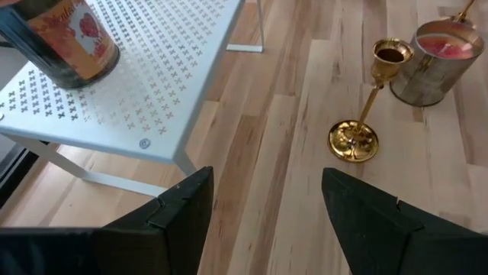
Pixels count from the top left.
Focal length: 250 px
Query: Assuming grippers parked at each side edge of the image and the closer one picks things up, will the right gripper pick up the gold holder at (x=353, y=137)?
Result: yes
Query: If I widen the canvas only on the side where the candle jar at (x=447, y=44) lies relative to the gripper, do I extend the left or right edge?
Result: right
Query: Is 'go left' good advice for getting the gripper to the candle jar, judging by the camera view?
Result: no
Query: If I pad the canvas so the gold holder at (x=353, y=137) ends up centred, which side needs the extra padding, left or right?
Result: right
